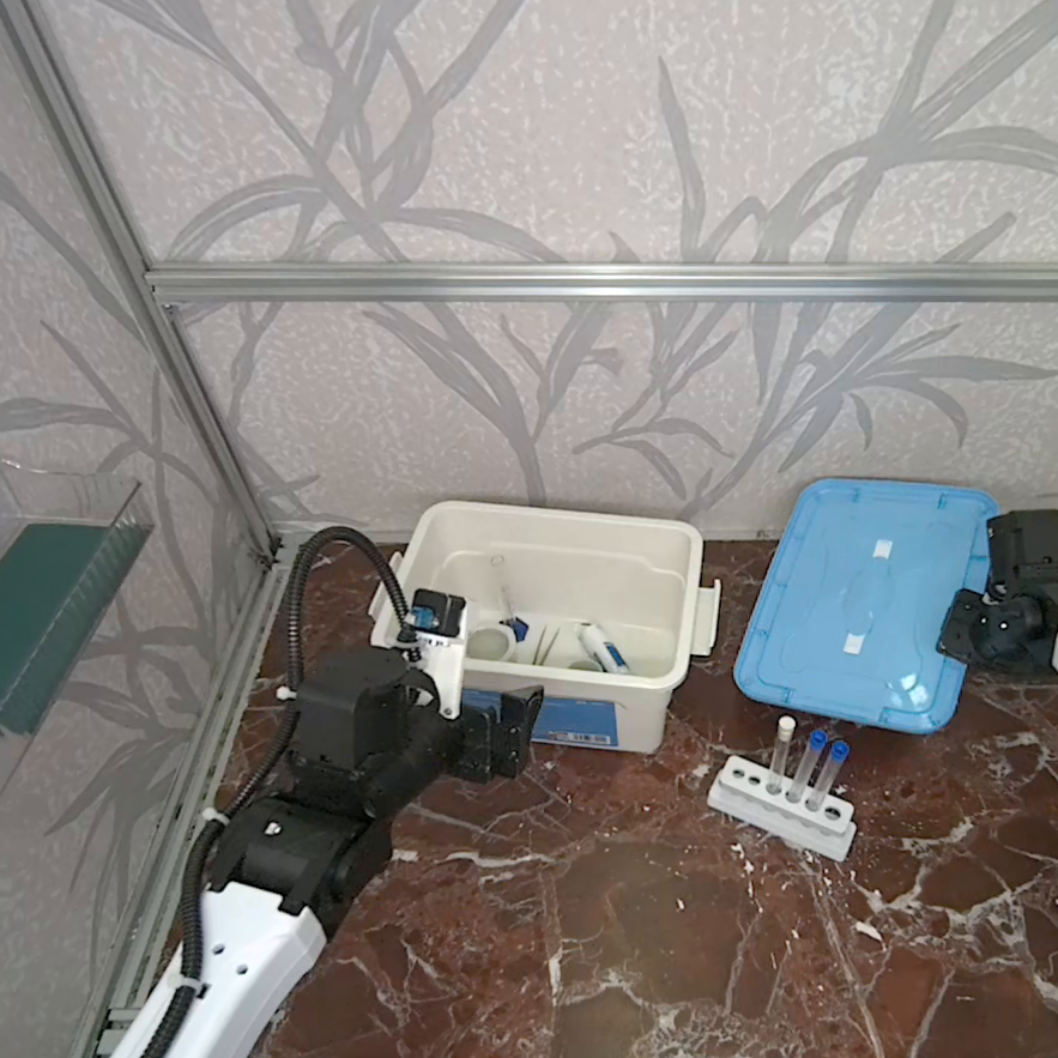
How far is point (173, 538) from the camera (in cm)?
107.9
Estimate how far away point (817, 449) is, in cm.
119.0
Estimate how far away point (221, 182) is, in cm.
90.5
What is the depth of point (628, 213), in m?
0.939
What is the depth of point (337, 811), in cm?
56.8
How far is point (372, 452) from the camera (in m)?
1.179
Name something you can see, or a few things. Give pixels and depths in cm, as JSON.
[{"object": "white test tube rack", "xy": [821, 821], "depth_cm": 92.4}]
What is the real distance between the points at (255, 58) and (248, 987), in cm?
81.1
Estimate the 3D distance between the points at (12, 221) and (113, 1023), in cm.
76.2
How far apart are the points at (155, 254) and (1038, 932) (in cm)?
117.6
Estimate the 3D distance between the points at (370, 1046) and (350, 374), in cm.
75.4
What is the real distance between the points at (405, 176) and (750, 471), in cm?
55.8
